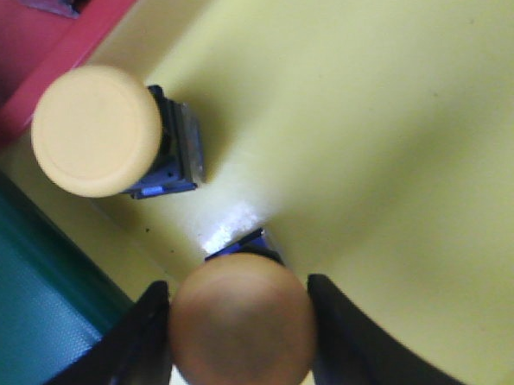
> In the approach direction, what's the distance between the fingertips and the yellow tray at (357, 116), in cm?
Approx. 8.8 centimetres.
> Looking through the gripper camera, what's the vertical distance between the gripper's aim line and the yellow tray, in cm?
I'd say 3.8 centimetres up.
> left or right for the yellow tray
Should be right.
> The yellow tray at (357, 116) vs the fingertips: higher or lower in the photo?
The yellow tray at (357, 116) is higher in the photo.
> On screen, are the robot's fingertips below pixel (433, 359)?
No.
